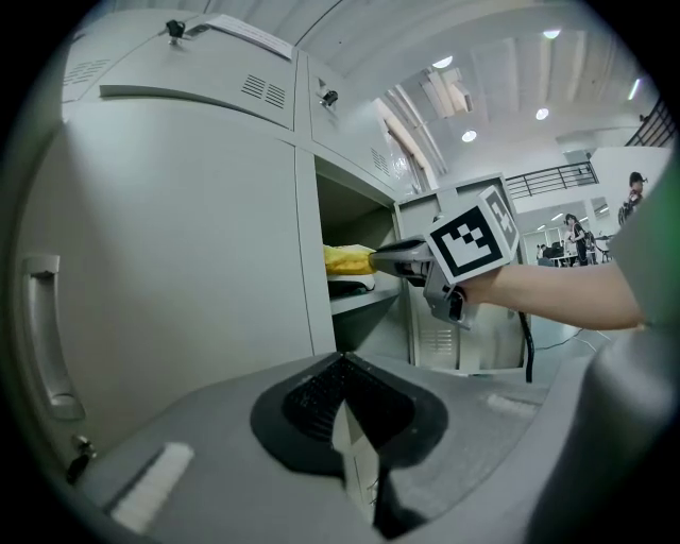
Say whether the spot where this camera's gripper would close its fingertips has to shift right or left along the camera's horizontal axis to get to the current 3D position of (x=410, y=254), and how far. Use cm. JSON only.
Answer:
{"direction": "right", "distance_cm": 7.9}

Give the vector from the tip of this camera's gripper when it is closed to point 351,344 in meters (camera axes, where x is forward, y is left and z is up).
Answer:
(0.441, -0.027, -0.206)

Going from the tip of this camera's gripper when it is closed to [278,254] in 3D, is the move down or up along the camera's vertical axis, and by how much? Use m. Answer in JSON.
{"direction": "up", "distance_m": 0.071}

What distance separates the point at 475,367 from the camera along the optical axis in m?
0.255

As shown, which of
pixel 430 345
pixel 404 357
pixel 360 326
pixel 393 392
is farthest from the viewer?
pixel 360 326

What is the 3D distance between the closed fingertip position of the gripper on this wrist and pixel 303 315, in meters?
0.062

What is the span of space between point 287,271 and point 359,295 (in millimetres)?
189

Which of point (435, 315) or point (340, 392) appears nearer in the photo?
point (340, 392)

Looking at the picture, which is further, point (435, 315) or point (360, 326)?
point (360, 326)

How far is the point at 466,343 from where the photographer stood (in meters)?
0.272

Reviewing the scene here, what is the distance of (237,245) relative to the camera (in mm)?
114

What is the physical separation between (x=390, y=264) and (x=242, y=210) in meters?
0.186

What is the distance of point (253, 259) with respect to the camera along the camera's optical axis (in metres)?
0.123

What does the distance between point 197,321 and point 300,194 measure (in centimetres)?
15.5

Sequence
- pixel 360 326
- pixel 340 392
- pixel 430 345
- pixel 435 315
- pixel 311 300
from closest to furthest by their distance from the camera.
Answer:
pixel 340 392 → pixel 311 300 → pixel 435 315 → pixel 430 345 → pixel 360 326

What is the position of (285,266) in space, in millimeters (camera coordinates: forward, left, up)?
(144, 52, 7)

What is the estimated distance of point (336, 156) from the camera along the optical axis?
225mm

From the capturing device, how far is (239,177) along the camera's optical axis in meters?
0.118

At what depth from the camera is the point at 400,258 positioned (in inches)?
7.98

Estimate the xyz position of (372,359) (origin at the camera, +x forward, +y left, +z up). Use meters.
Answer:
(0.096, -0.020, -0.056)

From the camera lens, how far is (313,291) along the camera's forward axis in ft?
0.537

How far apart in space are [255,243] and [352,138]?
30.4 cm

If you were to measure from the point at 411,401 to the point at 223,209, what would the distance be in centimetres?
17.1

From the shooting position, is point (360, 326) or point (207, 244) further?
point (360, 326)

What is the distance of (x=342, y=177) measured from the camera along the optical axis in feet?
0.810

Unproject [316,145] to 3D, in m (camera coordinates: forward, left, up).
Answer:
(0.196, 0.037, 0.188)

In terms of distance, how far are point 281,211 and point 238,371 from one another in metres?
0.145
